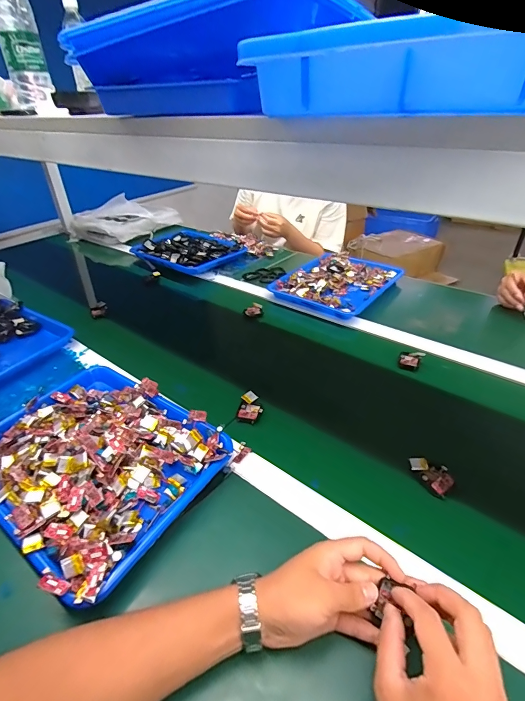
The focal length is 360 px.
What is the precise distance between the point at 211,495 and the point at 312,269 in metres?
0.685

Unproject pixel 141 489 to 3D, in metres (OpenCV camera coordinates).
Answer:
(-0.153, 0.174, 0.460)

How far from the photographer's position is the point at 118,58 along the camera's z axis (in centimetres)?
32.2

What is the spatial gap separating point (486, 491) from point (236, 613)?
834 millimetres

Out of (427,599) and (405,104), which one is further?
(427,599)

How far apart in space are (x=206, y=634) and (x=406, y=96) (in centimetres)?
42.4

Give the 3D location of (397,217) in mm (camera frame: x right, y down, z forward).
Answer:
(971, -973, 2619)

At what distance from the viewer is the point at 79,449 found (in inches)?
18.03

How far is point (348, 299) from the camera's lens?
85.0 cm

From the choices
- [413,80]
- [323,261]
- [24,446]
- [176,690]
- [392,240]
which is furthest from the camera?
[392,240]

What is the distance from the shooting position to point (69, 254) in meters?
1.378

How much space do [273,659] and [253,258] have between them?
0.951 metres

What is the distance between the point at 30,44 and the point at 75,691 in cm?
85.0

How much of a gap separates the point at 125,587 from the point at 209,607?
5.10 inches

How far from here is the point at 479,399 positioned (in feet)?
2.128

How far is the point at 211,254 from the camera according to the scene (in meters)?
1.012

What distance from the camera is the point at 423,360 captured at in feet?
2.208

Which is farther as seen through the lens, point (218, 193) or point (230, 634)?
point (218, 193)

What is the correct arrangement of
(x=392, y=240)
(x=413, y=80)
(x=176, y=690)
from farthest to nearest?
(x=392, y=240) > (x=176, y=690) > (x=413, y=80)

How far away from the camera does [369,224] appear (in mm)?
2686

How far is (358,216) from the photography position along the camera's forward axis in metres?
2.392

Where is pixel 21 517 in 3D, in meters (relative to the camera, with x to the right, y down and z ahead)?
(-0.276, 0.189, 0.413)

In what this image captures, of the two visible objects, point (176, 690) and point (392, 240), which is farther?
point (392, 240)
